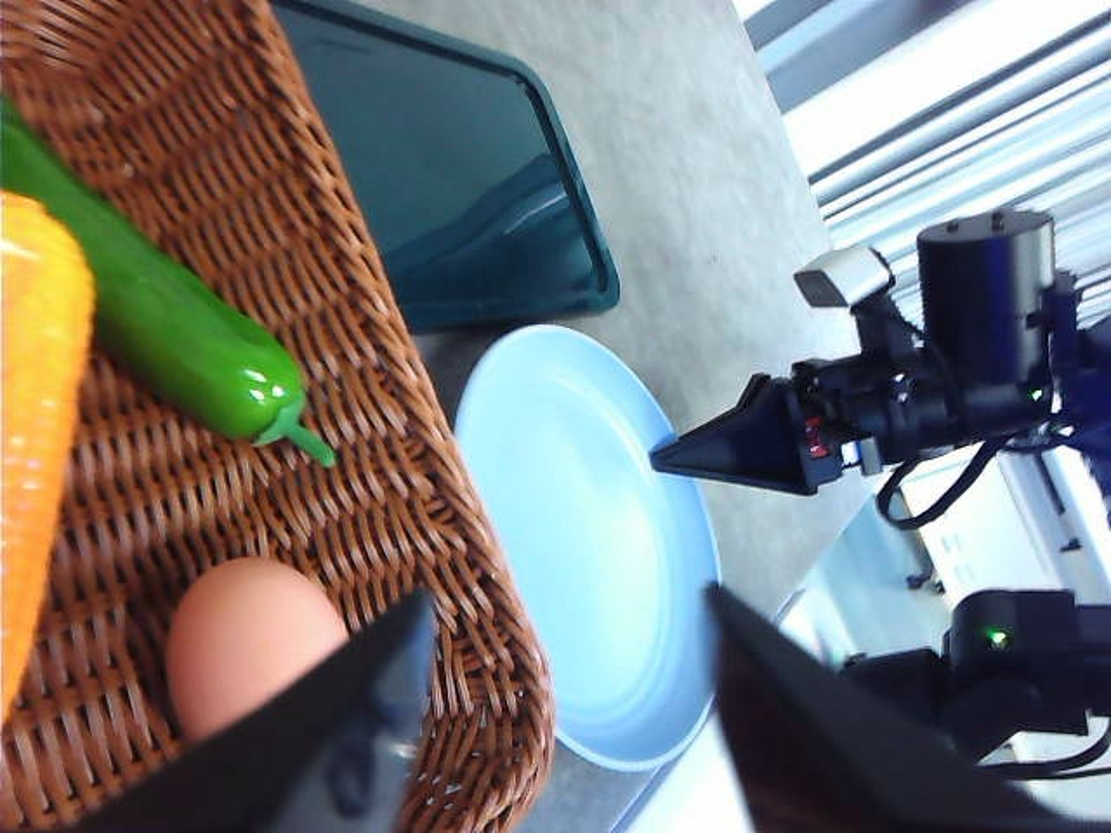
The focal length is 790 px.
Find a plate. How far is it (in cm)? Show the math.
Pixel: (591, 538)
Edge pixels: (533, 326), (676, 756)
Apparent size = √((676 − 533)² + (756 − 326)²) = 453 px
True size ≈ 20.5 cm
Distance = focal length × true size / apparent size = 790 × 20.5 / 453 = 35.8 cm
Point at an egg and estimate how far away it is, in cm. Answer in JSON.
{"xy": [252, 642], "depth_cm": 19.6}
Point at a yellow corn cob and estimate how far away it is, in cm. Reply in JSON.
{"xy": [44, 417], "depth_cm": 17.0}
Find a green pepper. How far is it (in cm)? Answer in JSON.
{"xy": [176, 339], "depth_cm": 21.4}
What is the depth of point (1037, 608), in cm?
47.8
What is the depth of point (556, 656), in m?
0.343
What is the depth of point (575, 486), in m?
0.395
